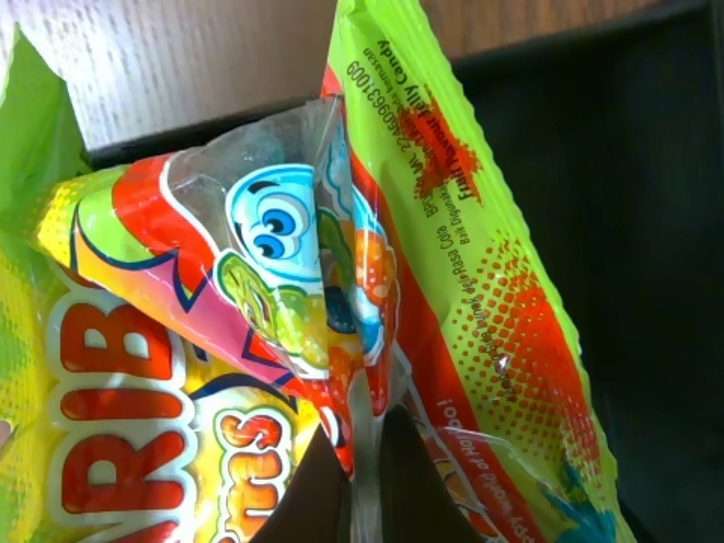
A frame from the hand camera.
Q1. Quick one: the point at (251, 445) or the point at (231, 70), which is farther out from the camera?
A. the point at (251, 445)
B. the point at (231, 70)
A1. B.

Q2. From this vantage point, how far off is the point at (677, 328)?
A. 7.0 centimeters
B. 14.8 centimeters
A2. B.

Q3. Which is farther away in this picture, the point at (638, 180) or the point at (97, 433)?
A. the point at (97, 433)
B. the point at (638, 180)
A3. B.

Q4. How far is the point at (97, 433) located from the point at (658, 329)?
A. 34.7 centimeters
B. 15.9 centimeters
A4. B.

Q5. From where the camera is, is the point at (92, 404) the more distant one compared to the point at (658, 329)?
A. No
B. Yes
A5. A.

